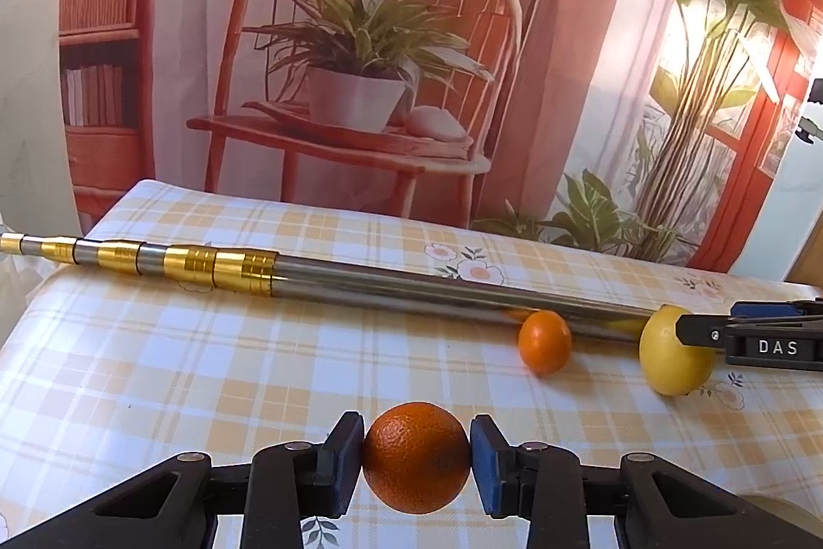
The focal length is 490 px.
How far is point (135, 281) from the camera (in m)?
0.303
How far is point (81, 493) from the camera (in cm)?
18.2
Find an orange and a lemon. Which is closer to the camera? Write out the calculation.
Orange: pixel (417, 448), depth ~ 12.9 cm
Lemon: pixel (674, 369), depth ~ 28.7 cm
Comparison: 12.9 < 28.7
Closer: orange
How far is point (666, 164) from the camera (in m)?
0.671
